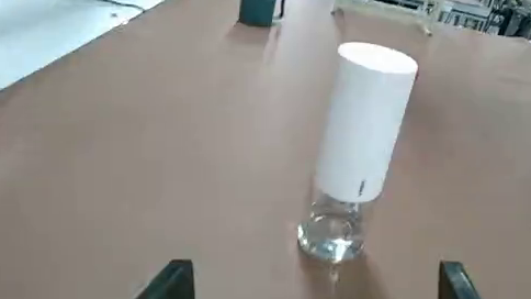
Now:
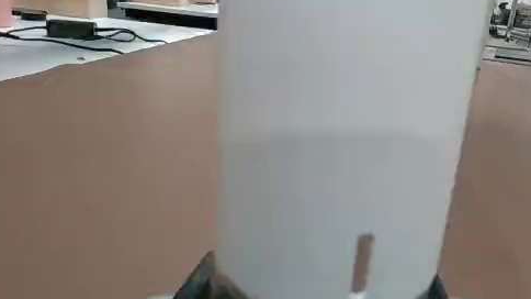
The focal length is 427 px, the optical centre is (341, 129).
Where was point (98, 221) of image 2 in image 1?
[212, 160]
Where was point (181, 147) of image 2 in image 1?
[232, 112]
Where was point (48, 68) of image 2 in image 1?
[99, 29]
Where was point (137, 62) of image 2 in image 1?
[160, 19]
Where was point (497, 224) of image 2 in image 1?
[414, 169]
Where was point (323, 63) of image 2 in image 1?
[353, 139]
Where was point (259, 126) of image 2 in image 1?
[333, 151]
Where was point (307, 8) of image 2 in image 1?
[351, 126]
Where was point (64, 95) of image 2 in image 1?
[132, 62]
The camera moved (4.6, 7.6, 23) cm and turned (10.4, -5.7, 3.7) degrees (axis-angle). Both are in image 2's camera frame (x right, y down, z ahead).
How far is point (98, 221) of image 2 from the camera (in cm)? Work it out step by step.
Same point in image 1: (212, 160)
Lens distortion: small
Corrected for the turn = (212, 160) rotated by (-10.4, 5.7, -3.7) degrees = (259, 245)
Disparity in x = 259 - 98 = 161 px
Pixels from centre = 259 - 341 = -82 px
Depth = (focal length * move right - pixels from centre * move ahead) / disparity = (427 * 4.6 - (-82) * 23) / 161 = (1964.2 - (-1886)) / 161 = 3850.2 / 161 = 23.9 cm
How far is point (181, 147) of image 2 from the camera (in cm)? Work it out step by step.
Same point in image 1: (232, 112)
Lens distortion: small
Corrected for the turn = (232, 112) rotated by (-10.4, 5.7, -3.7) degrees = (277, 195)
Disparity in x = 277 - 181 = 96 px
Pixels from centre = 277 - 341 = -64 px
Depth = (focal length * move right - pixels from centre * move ahead) / disparity = (427 * 4.6 - (-64) * 23) / 96 = (1964.2 - (-1472)) / 96 = 3436.2 / 96 = 35.8 cm
